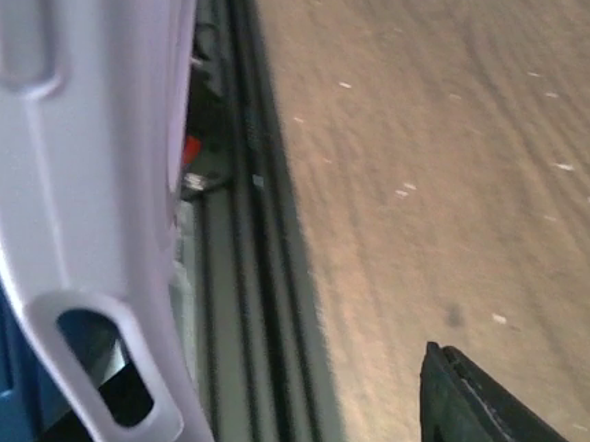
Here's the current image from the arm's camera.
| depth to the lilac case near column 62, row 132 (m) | 0.04 |
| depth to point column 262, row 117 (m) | 0.53 |
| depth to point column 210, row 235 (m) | 0.47 |
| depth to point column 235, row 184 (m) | 0.49 |
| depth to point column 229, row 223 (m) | 0.47 |
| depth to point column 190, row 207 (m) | 0.50 |
